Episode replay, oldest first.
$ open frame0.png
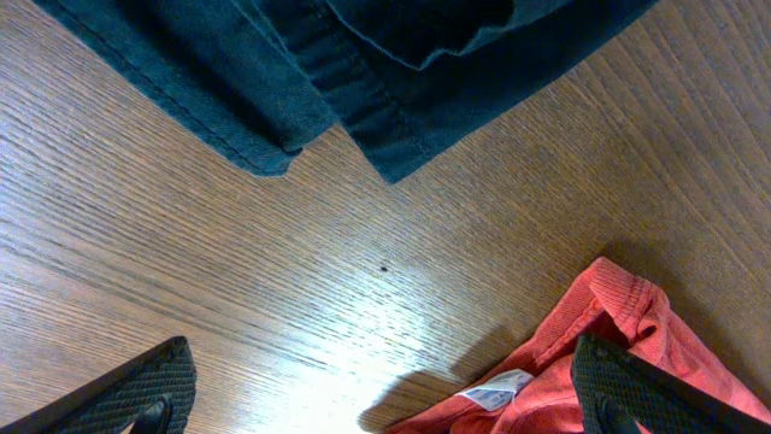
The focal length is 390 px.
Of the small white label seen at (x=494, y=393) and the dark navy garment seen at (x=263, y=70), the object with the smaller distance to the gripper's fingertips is the dark navy garment.
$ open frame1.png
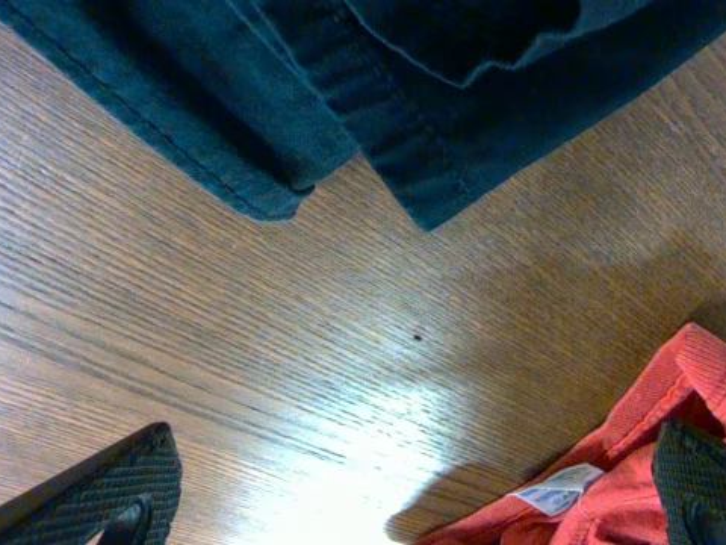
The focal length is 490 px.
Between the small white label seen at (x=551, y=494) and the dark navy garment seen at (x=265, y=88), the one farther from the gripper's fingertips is the small white label.
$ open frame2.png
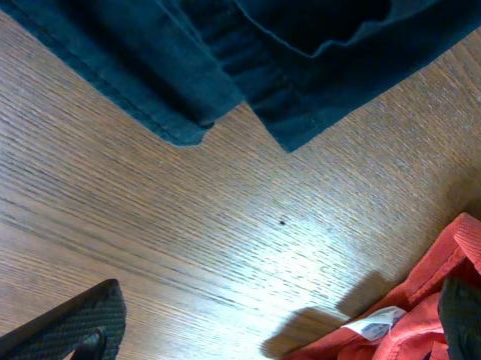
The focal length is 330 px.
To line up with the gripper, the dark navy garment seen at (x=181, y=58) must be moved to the right in this image.
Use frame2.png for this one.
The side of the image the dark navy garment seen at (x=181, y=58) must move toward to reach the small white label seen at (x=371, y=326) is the right.
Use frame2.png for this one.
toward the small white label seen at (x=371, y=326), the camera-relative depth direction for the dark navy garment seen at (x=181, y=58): farther
